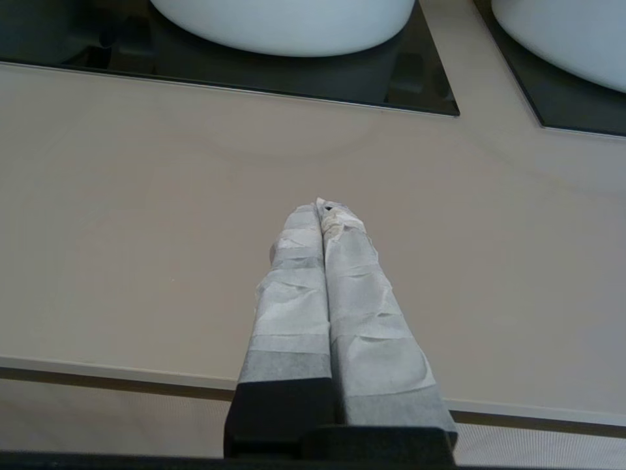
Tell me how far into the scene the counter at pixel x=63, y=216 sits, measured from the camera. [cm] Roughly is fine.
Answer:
29 centimeters from the camera.
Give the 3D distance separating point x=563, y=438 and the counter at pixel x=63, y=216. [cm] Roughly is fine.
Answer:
Best guess: 35 centimeters.
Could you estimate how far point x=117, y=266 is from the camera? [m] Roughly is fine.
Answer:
I'd say 0.27 meters.
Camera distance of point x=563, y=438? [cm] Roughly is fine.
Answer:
Close to 25 centimeters.
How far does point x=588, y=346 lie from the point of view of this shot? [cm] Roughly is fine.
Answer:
Somewhere near 28 centimeters.
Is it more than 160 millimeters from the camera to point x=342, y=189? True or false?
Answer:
True.
